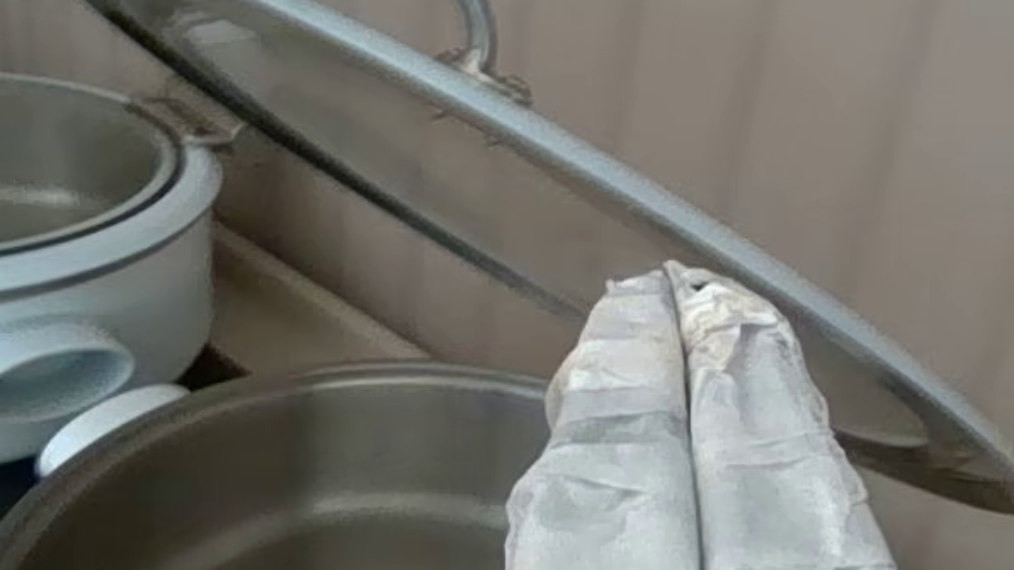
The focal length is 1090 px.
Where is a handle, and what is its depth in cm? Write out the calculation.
Position in the image: (36, 370)
Edges: (39, 323), (45, 419)
Size in pixels = √((45 - 39)² + (419 - 323)²) = 96 px
True size ≈ 4.9 cm
Distance from the camera = focal length × true size / size in pixels = 1090 × 4.9 / 96 = 55.6 cm
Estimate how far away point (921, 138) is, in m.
0.446
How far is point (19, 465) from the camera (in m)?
0.592
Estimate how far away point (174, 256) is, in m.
0.634
